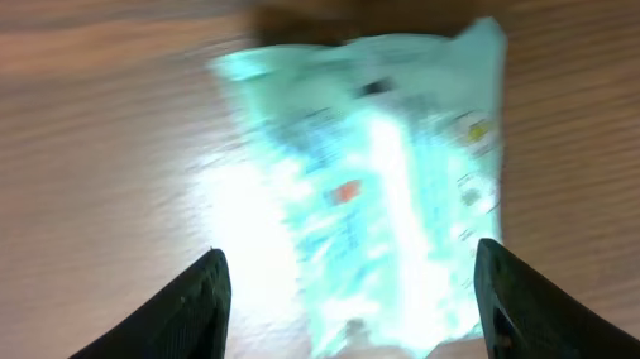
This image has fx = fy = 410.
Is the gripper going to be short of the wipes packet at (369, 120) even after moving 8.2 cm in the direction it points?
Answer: No.
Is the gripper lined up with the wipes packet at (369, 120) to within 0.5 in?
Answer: No.
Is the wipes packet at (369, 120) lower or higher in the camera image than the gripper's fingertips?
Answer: Higher.
